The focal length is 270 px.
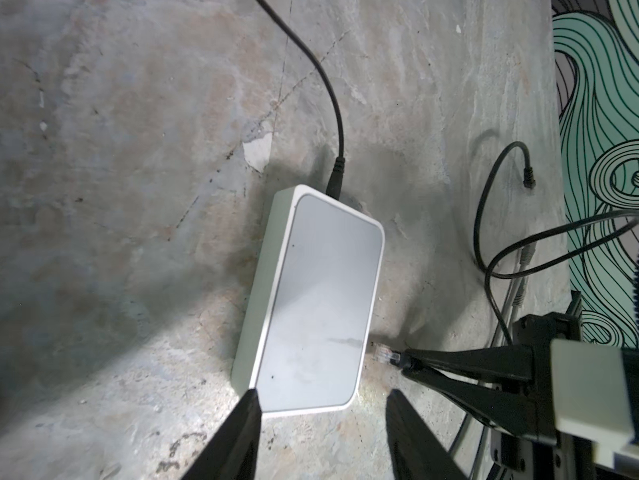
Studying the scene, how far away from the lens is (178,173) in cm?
12.1

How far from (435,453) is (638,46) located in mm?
670

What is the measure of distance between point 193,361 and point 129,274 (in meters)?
0.046

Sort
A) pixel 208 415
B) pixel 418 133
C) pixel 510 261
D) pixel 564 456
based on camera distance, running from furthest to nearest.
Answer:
1. pixel 510 261
2. pixel 418 133
3. pixel 564 456
4. pixel 208 415

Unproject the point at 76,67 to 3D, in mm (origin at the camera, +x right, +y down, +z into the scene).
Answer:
(-89, -59, 101)

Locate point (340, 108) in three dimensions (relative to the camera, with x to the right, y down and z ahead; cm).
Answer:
(1.4, -7.9, 17.5)

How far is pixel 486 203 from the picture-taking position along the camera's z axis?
0.301 m

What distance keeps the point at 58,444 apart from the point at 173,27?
161mm

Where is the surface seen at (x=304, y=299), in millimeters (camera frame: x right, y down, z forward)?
(-7, 28, 135)

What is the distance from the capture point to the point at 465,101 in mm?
270

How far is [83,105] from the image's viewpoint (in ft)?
0.336

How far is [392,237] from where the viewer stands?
0.676ft

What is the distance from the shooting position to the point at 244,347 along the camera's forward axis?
0.428ft

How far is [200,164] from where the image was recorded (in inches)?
4.97

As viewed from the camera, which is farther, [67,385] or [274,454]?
[274,454]

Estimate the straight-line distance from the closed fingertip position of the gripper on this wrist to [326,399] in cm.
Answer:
5.8

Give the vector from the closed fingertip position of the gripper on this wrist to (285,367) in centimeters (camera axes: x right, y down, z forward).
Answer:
(-1.7, 0.4, 3.6)

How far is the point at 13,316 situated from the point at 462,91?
341 mm

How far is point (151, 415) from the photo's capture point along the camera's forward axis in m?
0.115

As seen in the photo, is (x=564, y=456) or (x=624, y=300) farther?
(x=624, y=300)

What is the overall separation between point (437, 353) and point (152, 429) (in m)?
0.175

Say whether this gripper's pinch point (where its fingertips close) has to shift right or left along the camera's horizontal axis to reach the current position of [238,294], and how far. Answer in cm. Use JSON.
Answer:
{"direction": "left", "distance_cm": 4.2}

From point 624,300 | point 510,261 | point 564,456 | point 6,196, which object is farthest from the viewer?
point 624,300

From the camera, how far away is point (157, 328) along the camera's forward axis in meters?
0.116

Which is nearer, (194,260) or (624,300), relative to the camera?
(194,260)

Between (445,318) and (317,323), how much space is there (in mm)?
168

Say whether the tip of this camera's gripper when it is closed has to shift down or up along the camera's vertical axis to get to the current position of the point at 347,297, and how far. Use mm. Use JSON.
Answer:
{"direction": "up", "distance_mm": 23}
